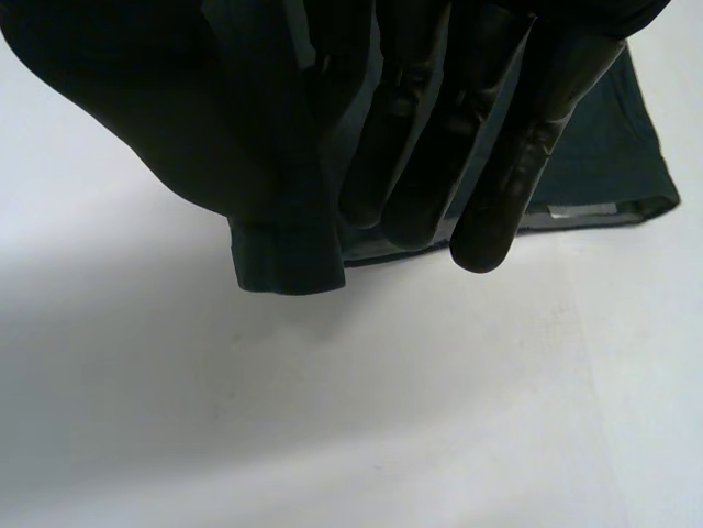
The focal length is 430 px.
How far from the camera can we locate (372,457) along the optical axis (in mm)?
216

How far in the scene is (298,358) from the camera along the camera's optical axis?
0.214m

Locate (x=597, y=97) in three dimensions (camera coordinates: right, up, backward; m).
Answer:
(0.210, 0.138, -0.362)

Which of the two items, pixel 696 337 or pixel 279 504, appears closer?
pixel 279 504

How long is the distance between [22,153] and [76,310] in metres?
0.075

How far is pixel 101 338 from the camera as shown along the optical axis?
0.185 meters

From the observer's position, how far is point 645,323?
1.053ft

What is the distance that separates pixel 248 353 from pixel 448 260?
0.129 m

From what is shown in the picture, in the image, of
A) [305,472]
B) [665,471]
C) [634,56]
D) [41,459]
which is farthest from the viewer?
[634,56]

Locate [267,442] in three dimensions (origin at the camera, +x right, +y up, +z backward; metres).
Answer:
(-0.037, -0.084, -0.200)

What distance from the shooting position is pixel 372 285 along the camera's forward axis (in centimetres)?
23.8

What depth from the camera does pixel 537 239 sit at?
29.6 centimetres

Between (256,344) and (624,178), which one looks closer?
(256,344)

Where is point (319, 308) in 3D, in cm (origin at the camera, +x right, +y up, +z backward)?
(-1.5, -2.5, -22.3)

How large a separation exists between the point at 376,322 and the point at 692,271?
30.5cm

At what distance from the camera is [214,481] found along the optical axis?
18.8 cm

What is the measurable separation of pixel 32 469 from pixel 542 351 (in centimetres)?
27.0

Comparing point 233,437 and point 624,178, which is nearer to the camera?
point 233,437

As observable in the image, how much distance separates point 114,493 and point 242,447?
53 mm

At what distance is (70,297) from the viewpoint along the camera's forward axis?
0.605 ft

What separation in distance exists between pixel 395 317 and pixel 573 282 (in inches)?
5.71

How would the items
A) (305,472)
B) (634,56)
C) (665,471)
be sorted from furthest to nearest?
(634,56), (665,471), (305,472)

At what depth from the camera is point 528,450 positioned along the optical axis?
254 millimetres
